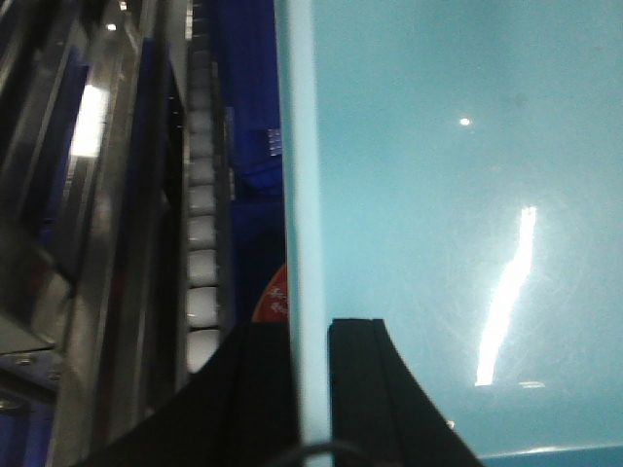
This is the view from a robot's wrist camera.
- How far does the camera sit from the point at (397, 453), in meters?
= 0.071
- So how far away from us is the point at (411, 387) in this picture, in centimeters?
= 8.6
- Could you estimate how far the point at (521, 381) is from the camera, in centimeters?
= 20.0
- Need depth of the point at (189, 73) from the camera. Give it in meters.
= 0.511
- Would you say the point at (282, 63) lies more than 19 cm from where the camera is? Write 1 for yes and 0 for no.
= 0
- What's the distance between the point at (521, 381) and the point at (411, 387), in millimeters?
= 140
